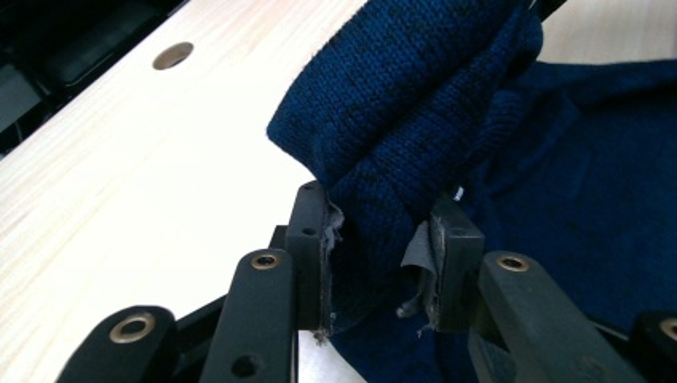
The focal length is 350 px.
Q: Which has the larger depth value, the spot at x=344, y=311 or the spot at x=438, y=126?
A: The spot at x=344, y=311 is the farther one.
Q: I'm trying to figure out how much farther back the spot at x=82, y=99 is than the spot at x=454, y=249. Any idea?
A: Around 31.1cm deeper.
Q: What is the depth value of the knit at x=415, y=102?
A: The camera is 8.4cm from the knit at x=415, y=102.
Q: The spot at x=578, y=85 and the knit at x=415, y=102: distance?
A: About 17.8cm.
Q: I need to know if the spot at x=623, y=161 is closer than 8cm to the camera.
A: no
